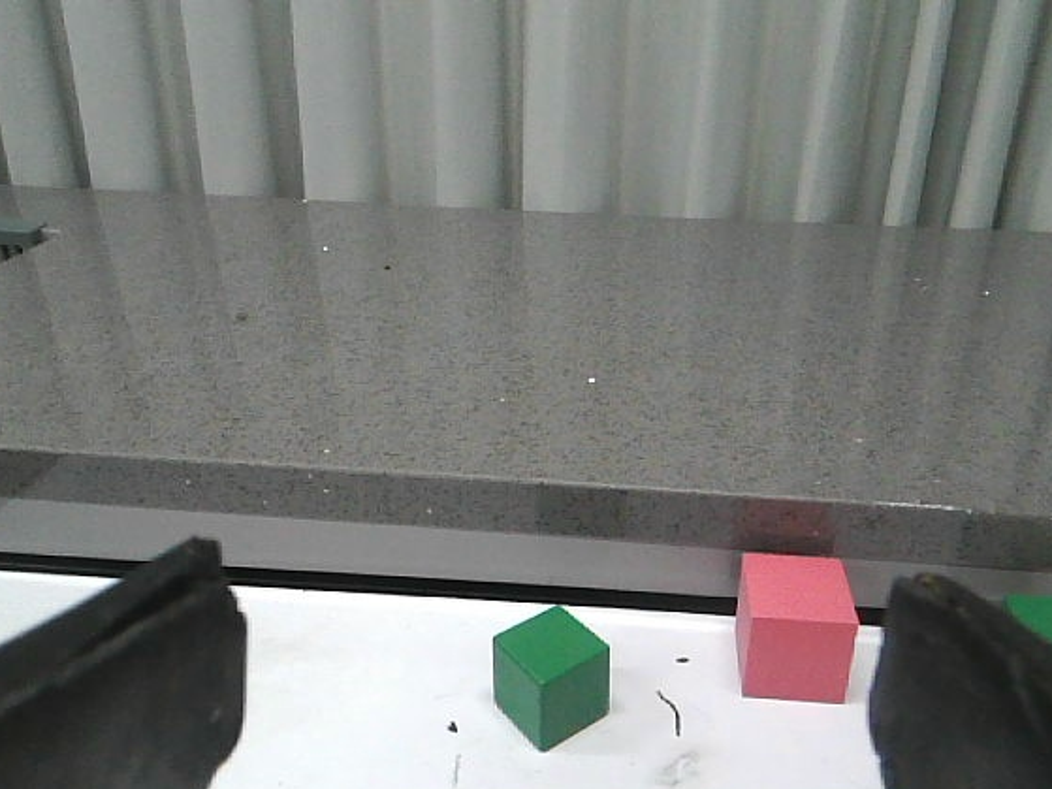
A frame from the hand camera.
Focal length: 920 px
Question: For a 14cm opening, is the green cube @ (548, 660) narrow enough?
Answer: yes

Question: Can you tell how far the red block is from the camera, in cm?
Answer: 51.8cm

